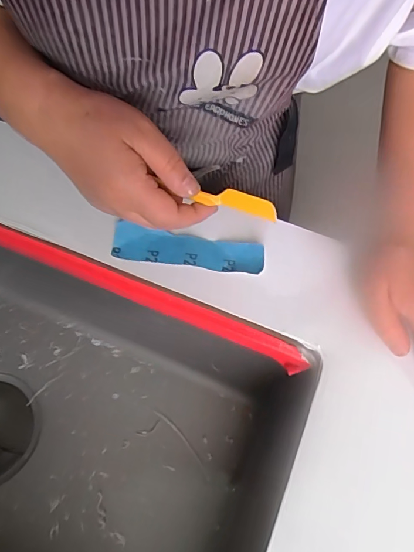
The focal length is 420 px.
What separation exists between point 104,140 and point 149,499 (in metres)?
0.407

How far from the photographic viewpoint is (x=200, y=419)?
1.701 ft

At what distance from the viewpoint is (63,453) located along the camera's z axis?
50.1 centimetres

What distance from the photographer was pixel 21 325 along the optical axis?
1.832 feet

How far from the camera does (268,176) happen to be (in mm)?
534

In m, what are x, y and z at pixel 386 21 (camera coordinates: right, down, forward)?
(0.125, -0.177, 0.290)

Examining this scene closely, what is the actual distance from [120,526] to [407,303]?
15.50 inches

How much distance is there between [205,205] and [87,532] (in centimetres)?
39.7

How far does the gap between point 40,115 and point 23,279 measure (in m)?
0.348

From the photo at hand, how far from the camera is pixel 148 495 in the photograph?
485mm

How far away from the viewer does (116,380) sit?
1.757 ft

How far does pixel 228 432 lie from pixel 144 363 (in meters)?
0.137

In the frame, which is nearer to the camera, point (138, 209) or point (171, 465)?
point (138, 209)

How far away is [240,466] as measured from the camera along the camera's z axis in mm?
489

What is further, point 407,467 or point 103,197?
point 407,467

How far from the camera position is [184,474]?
494 mm

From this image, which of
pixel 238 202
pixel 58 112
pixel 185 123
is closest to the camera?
pixel 58 112

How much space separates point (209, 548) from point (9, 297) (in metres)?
0.402

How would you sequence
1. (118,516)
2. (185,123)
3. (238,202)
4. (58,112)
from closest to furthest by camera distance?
(58,112) → (238,202) → (185,123) → (118,516)

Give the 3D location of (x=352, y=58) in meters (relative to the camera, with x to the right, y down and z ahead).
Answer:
(0.113, -0.170, 0.325)

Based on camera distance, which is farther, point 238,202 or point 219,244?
point 219,244

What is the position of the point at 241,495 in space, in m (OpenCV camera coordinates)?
(0.039, 0.248, 0.471)

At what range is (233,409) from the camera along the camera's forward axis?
0.521 metres
